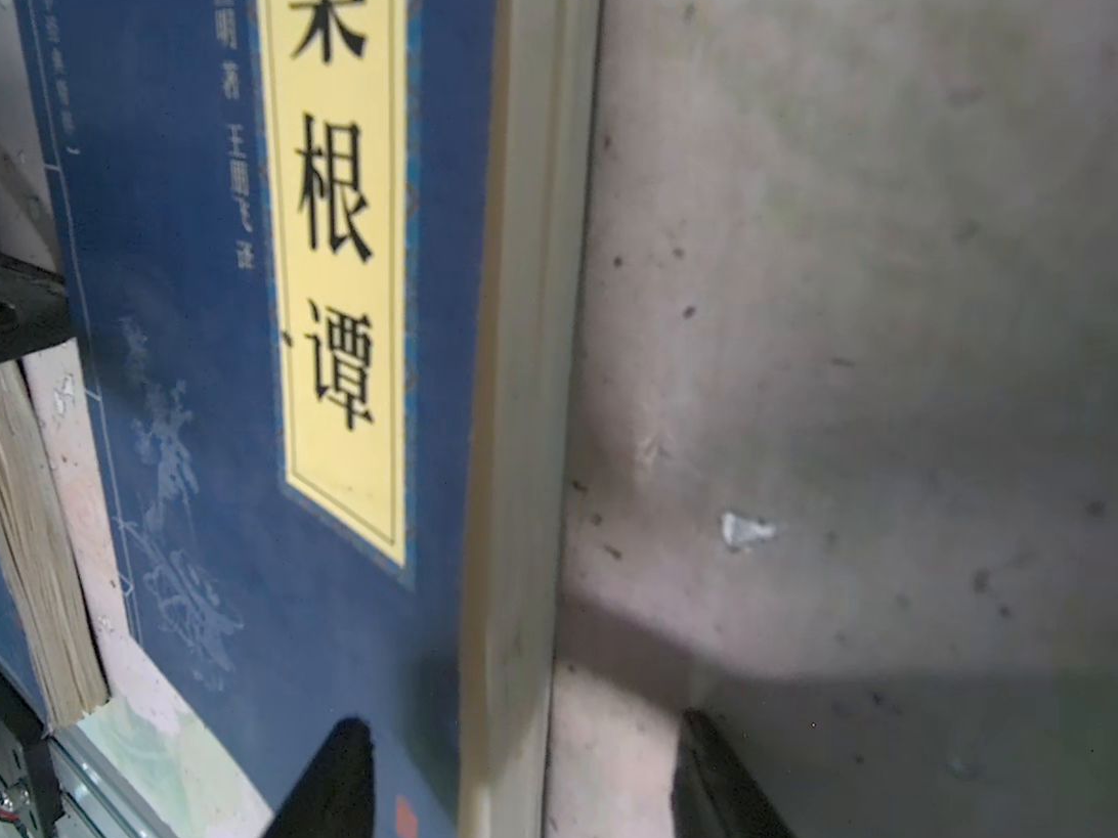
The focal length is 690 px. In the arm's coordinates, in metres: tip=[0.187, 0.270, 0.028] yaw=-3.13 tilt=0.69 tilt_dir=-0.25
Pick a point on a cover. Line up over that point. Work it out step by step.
Cover: at (151, 88)
Spot straight below the gripper: (521, 733)
Gap right in the image ≈ -0.080 m
Gap up in the image ≈ 0.082 m
Image right, in the arm's axes = (cos(yaw), sin(yaw)) = (cos(-3.13), sin(-3.13)) = (-1.000, -0.012)
Image up, in the arm's axes = (-sin(yaw), cos(yaw)) = (0.012, -1.000)
Move = gap right × image right + gap up × image up = -0.080 × (-1.000, -0.012) + 0.082 × (0.012, -1.000) = (0.081, -0.081) m
New position = tip + move = (0.187, 0.270) + (0.081, -0.081) = (0.268, 0.189) m
Distance to move = √(0.081² + (-0.081)²) = 0.115 m
Already lined up (within 0.02 m)? 0.115 ≥ 0.02, so no
